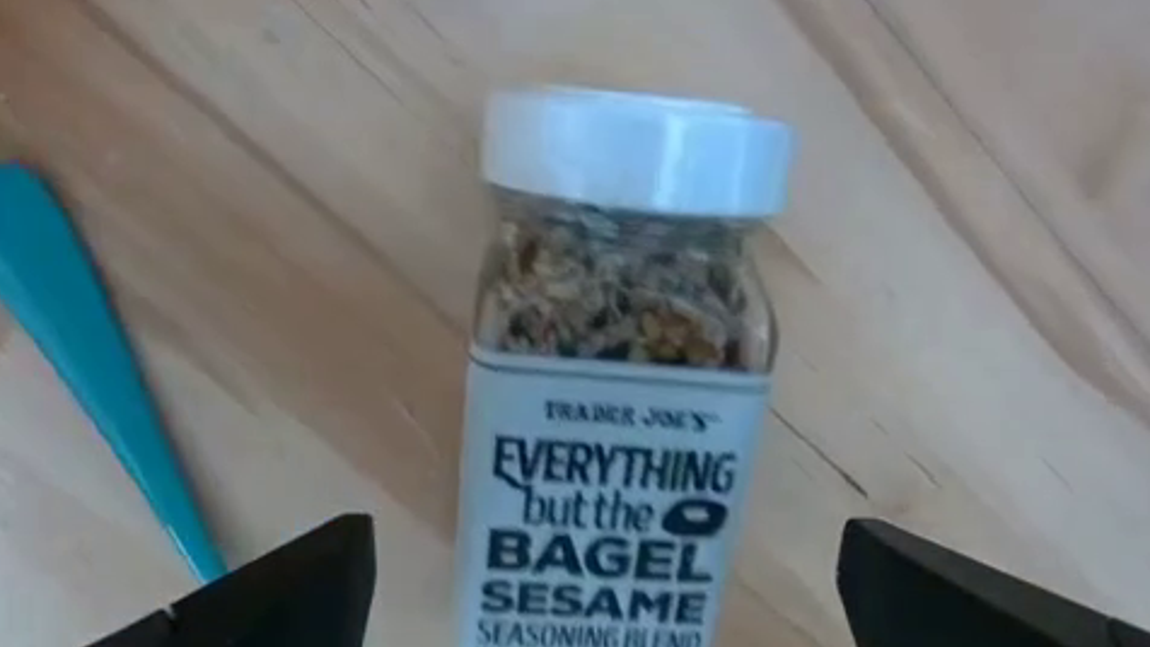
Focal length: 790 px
**In a largest-first ranking, would it be wrong to place the seasoning jar behind the white cap near (x=636, y=143)?**
yes

**The left gripper takes the seasoning jar and the right gripper takes the white cap near (x=636, y=143), both held across their width. Which gripper is closed further, right arm or left arm?**
right arm

